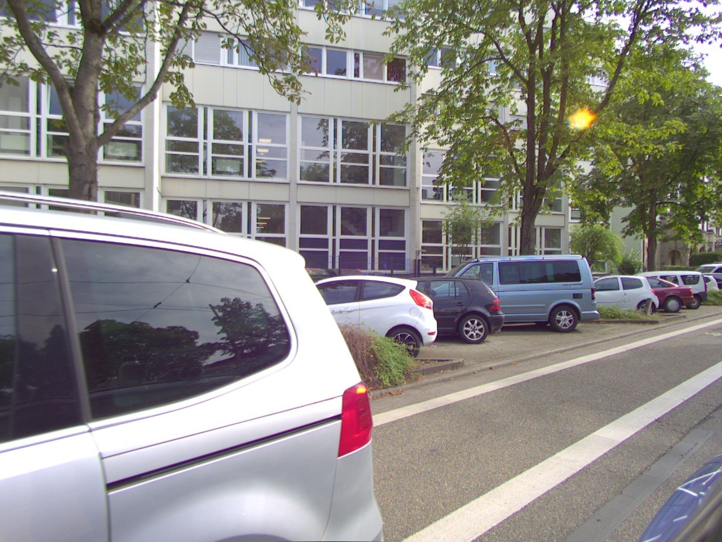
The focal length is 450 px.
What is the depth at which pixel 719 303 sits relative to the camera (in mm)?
22427

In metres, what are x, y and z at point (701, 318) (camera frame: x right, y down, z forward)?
(11.22, 1.50, 15.53)

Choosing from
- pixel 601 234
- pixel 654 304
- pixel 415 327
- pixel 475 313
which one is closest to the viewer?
pixel 415 327

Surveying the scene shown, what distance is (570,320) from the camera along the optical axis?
38.9 ft

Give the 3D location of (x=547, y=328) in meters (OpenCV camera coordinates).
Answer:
(4.96, 1.46, 12.27)

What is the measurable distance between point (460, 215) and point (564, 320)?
1062 cm

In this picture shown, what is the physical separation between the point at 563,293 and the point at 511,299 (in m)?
1.29

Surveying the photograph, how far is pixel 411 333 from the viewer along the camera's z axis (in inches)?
301

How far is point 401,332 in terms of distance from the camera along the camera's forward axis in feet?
25.0

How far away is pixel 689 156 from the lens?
2347 cm

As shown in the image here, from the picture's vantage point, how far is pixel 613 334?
11154 mm

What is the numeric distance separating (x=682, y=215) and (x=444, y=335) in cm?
1918

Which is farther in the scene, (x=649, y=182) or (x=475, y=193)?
(x=475, y=193)

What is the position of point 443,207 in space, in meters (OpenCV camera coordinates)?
(4.61, -3.38, 25.12)

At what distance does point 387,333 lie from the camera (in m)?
7.79

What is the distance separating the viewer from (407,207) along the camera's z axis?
2046 cm

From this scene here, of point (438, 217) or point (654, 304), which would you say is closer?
point (654, 304)

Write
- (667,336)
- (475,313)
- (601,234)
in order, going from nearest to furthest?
(475,313), (667,336), (601,234)

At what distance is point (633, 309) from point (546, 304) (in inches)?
177

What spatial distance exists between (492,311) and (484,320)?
10.9 inches

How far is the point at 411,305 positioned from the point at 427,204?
17.8 metres

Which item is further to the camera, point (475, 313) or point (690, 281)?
point (690, 281)

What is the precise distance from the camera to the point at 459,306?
9.88m
